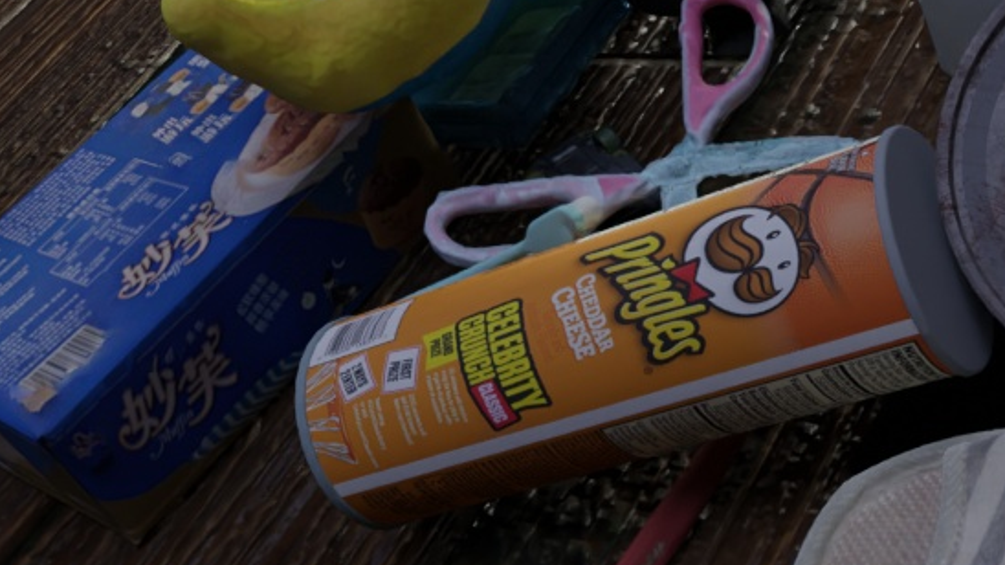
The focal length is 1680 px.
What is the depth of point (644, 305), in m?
0.496
